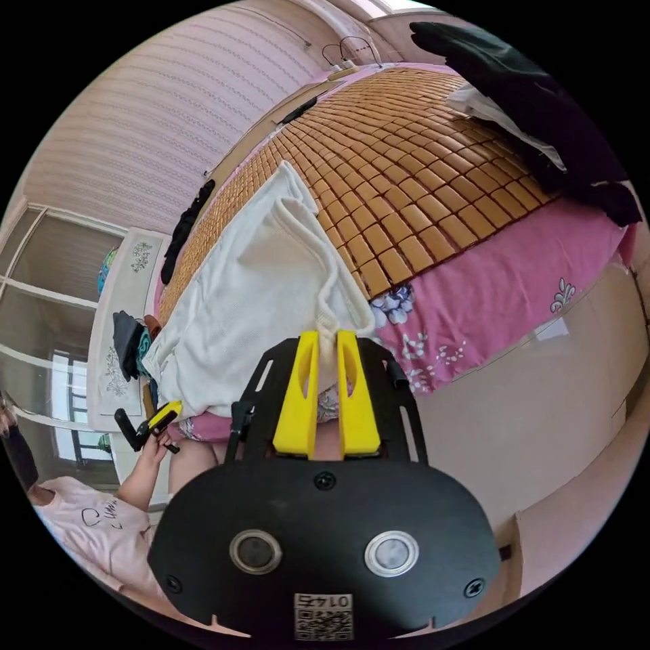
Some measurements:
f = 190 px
So how far away from us is the point at column 441, row 239 in this picture (m)? Just the number.
0.147
Is the point at column 395, row 286 or the point at column 445, row 444 the nearer one?
point at column 395, row 286
please estimate depth for the point at column 410, row 262
I need it in m. Just the number.
0.163
What's the front-to-back distance from the point at column 288, row 439 to the point at column 363, row 256, relative to the camera (m)? Just the number.
0.132
Camera-to-point at column 380, row 333 range (m)? Just the number.
0.178
